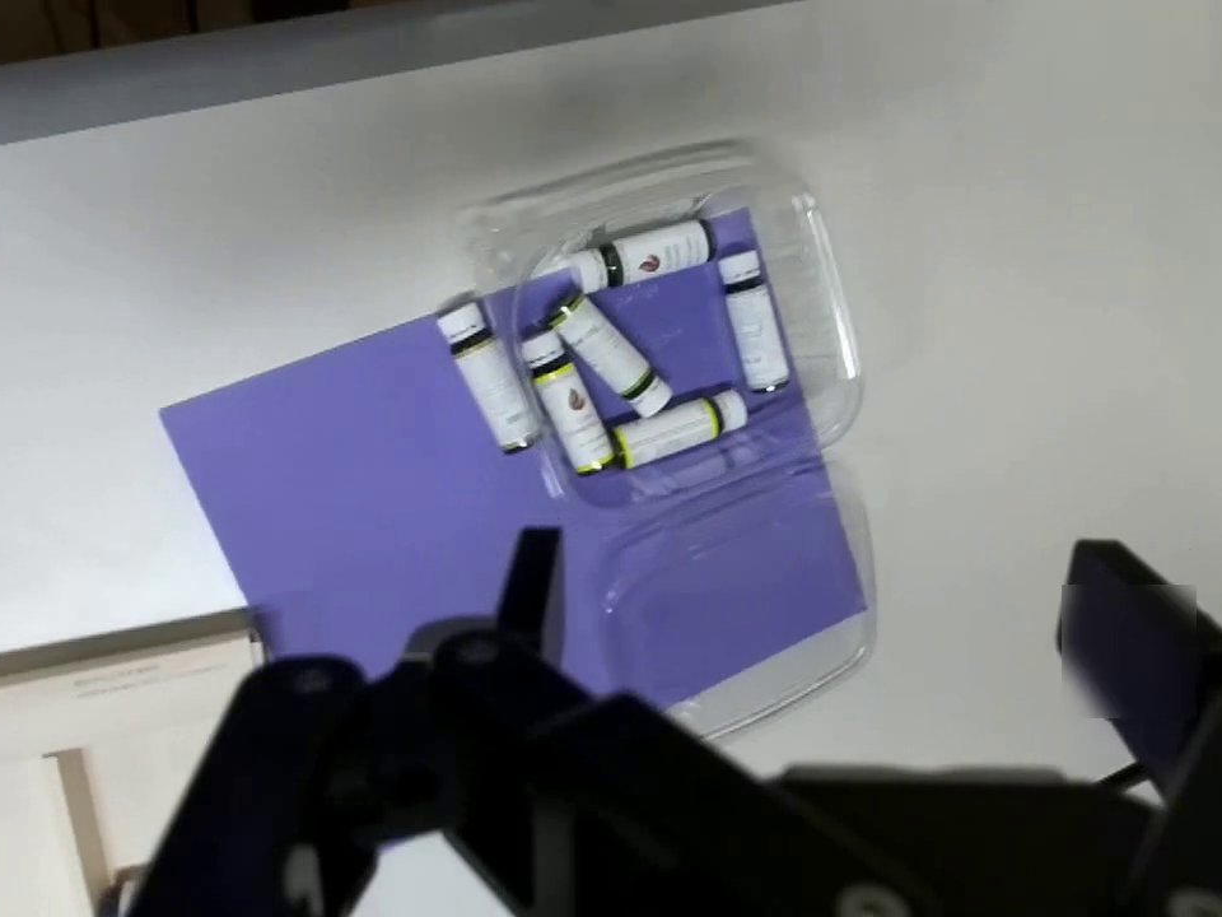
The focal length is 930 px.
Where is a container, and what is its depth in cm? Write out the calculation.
Location: (737, 517)
Endpoints: (625, 162), (781, 708)
Size in pixels = √((781 - 625)² + (708 - 162)²) = 568 px
True size ≈ 33.8 cm
Distance = focal length · true size / size in pixels = 930 · 33.8 / 568 = 55.3 cm
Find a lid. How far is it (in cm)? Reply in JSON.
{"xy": [737, 269], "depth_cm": 51.2}
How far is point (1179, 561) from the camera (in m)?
0.685
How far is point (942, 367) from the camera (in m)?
0.594
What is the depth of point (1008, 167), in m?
0.593
